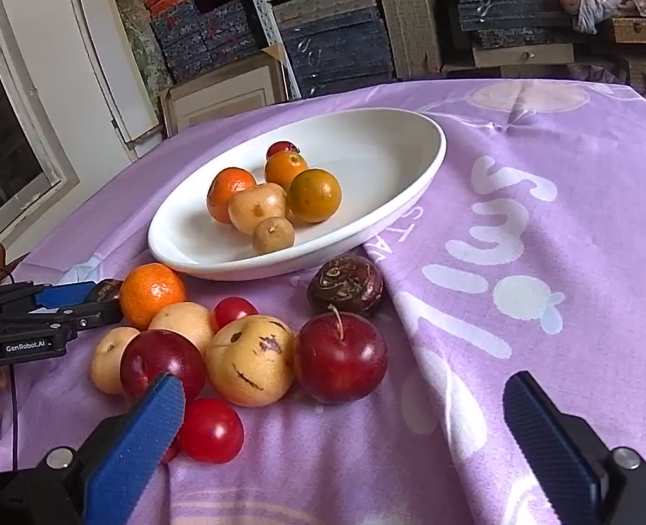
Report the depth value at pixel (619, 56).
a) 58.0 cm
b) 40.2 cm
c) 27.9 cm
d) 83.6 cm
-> d
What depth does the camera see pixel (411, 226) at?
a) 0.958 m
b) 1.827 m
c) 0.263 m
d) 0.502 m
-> c
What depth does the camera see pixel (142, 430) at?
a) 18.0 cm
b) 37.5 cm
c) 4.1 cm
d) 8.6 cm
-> d
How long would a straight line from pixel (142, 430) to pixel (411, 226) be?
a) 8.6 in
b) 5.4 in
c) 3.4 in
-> a
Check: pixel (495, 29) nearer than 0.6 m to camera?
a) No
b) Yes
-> a
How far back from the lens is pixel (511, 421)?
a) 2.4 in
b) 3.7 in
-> b
